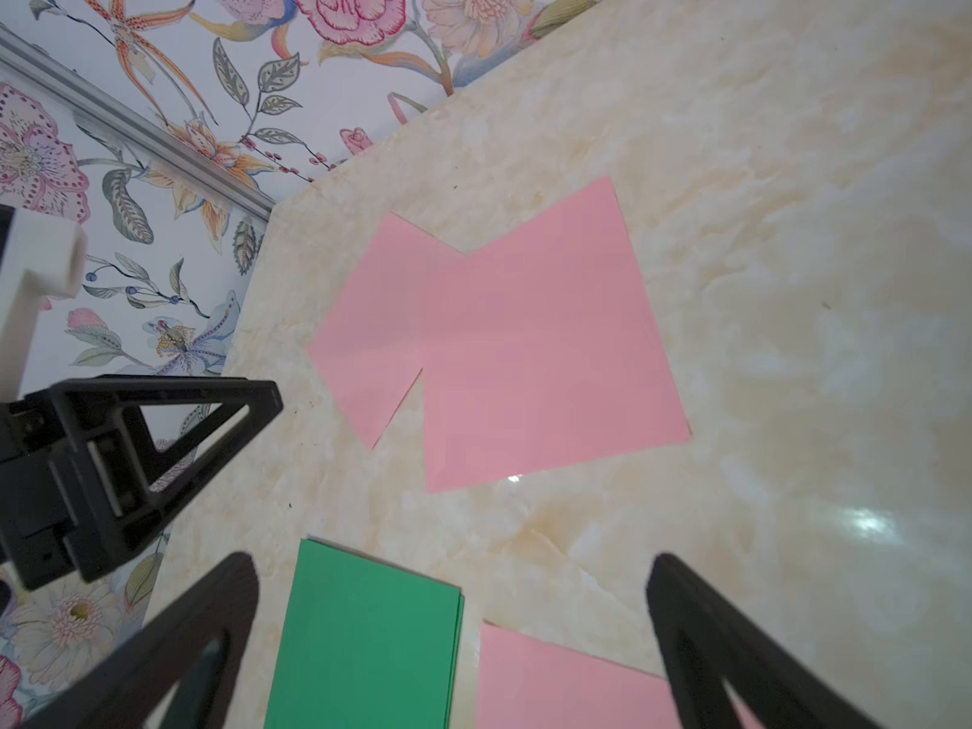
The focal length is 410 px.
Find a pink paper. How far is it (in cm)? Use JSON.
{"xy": [366, 347], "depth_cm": 42.9}
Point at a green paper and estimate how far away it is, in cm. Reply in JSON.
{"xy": [366, 661], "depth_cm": 30.1}
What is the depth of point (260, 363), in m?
0.575
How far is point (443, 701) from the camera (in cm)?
25.6
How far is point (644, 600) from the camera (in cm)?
21.0
